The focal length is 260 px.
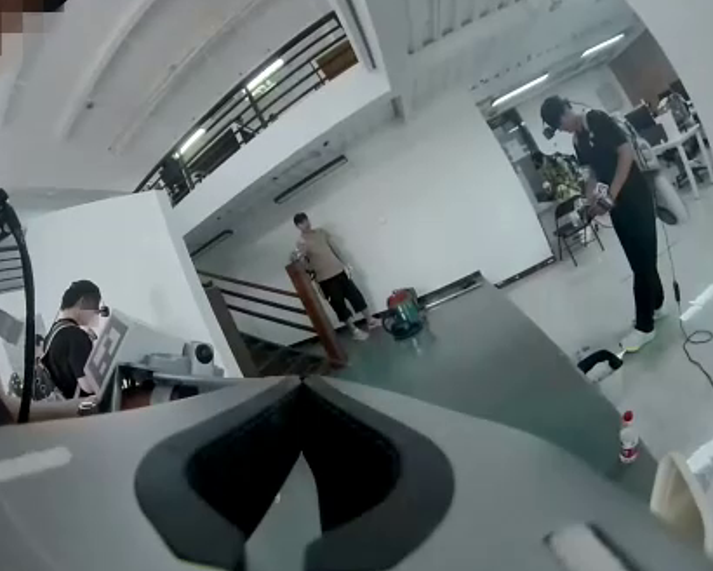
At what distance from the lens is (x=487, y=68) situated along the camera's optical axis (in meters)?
3.060

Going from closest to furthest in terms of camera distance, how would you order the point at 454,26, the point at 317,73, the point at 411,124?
the point at 454,26 < the point at 317,73 < the point at 411,124

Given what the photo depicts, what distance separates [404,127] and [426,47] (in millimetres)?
1322

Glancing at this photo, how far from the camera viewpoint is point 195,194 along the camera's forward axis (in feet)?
9.563

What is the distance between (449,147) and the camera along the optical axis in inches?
130.33

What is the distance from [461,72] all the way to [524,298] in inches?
121.11

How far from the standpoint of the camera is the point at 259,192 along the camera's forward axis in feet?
11.237

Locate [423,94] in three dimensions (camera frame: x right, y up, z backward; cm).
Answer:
(102.8, 258.3, -309.3)

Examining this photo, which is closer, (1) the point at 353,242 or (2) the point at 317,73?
(2) the point at 317,73

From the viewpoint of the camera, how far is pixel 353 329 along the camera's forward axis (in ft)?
11.949

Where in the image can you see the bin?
(679, 495)

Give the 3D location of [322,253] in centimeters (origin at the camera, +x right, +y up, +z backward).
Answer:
(-44.7, 42.8, -345.9)

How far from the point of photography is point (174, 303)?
1.430 m

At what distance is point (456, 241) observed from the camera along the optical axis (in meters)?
3.566

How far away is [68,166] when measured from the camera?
10.217ft

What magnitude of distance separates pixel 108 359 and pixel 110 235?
7.194 feet

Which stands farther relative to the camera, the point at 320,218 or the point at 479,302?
the point at 320,218

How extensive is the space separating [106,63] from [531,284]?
783.7cm
